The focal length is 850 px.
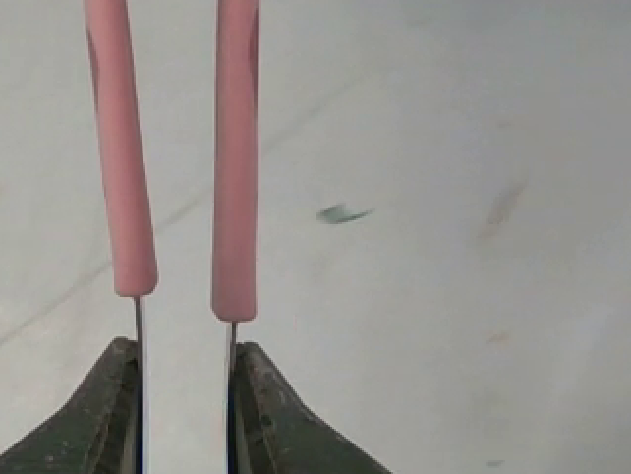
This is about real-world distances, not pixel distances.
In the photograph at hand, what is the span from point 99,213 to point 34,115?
3.5 cm

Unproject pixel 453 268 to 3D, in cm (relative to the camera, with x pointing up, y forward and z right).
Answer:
(-1.0, 26.3, 4.0)

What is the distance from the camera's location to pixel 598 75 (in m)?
0.25

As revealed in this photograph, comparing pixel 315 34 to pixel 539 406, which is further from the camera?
pixel 539 406

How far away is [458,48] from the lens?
0.24 m

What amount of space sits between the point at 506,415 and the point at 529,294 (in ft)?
0.14

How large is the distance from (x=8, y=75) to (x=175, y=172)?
0.06 m

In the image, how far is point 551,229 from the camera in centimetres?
26.2

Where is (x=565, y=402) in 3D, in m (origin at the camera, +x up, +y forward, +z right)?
(-0.052, 0.279, 0.077)

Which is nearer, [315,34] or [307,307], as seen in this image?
[315,34]

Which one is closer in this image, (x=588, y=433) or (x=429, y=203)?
(x=429, y=203)

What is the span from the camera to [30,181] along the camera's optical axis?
0.24 m

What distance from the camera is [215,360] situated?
26.5cm

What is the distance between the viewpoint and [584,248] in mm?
264

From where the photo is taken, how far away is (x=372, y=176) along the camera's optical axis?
0.829 ft

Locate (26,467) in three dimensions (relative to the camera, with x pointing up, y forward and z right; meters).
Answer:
(-0.024, 0.086, -0.031)

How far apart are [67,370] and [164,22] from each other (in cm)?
11.2

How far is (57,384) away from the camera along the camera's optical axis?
0.26 meters

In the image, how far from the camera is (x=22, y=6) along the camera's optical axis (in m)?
0.23

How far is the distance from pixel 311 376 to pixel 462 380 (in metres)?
0.05

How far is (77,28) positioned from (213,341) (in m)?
0.10
